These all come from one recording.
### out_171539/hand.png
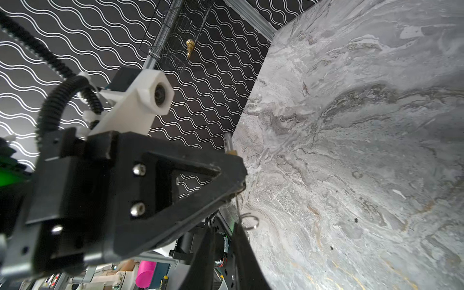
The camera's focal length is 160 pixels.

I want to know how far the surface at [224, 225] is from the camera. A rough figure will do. Around 493 mm.
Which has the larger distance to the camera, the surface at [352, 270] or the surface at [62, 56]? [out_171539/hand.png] The surface at [62, 56].
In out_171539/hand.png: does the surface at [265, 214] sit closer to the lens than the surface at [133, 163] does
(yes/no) No.
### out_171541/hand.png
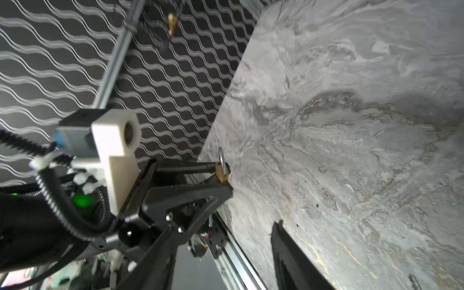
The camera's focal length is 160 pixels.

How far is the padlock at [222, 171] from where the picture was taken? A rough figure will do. Around 166 mm.
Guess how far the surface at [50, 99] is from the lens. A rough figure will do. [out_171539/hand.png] Around 101 mm.
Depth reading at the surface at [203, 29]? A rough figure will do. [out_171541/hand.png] Around 636 mm.
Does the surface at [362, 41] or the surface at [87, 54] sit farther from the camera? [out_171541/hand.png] The surface at [87, 54].
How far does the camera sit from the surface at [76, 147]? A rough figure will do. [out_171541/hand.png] Around 123 mm.
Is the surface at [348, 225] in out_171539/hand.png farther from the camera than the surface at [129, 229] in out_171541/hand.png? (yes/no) Yes.
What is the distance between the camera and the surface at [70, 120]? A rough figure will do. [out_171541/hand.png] Around 119 mm.
